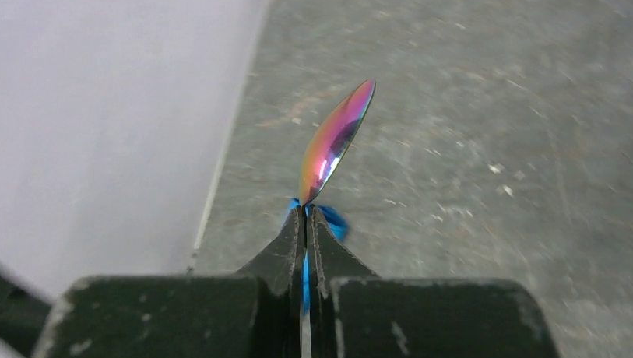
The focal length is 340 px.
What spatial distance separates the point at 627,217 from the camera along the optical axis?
0.270 metres

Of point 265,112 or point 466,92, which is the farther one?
point 265,112

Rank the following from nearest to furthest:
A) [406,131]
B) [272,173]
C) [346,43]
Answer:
1. [406,131]
2. [346,43]
3. [272,173]

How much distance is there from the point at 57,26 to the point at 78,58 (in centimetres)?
5.1

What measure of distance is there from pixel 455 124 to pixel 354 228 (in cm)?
17.4

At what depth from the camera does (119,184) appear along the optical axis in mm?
624

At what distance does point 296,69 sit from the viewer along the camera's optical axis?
1.918ft

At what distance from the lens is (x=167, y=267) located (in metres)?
0.724

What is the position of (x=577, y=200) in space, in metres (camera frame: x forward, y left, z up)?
(0.292, -0.225, -0.018)

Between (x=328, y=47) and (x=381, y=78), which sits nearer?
(x=381, y=78)

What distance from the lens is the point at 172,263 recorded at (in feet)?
2.396

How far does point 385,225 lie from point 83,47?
21.98 inches

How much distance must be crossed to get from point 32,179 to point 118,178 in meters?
0.127

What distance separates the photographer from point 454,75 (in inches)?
15.37

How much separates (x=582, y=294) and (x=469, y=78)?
0.771 feet

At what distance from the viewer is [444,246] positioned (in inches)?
14.07

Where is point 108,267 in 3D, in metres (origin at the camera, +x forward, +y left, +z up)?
(0.640, 0.402, -0.171)

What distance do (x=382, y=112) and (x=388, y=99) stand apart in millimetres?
19

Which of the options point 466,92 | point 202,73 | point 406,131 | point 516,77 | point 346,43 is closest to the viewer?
point 516,77

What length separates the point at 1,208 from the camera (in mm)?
512

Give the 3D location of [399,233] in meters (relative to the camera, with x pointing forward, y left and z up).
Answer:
(0.395, -0.097, -0.063)

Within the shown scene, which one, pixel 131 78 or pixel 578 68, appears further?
pixel 131 78

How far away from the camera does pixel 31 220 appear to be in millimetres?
541
